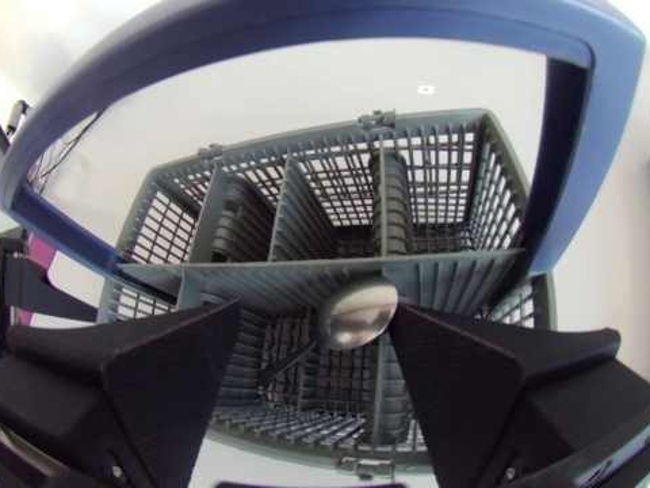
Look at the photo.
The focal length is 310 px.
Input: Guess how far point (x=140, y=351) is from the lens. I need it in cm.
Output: 4.6cm.
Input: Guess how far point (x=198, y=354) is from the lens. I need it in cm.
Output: 7.1cm.
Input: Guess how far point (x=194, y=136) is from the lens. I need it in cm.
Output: 40.4cm.
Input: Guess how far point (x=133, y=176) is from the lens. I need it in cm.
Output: 42.0cm.
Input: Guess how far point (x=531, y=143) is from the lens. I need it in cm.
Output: 23.4cm.
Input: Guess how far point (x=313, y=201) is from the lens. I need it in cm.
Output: 21.6cm.
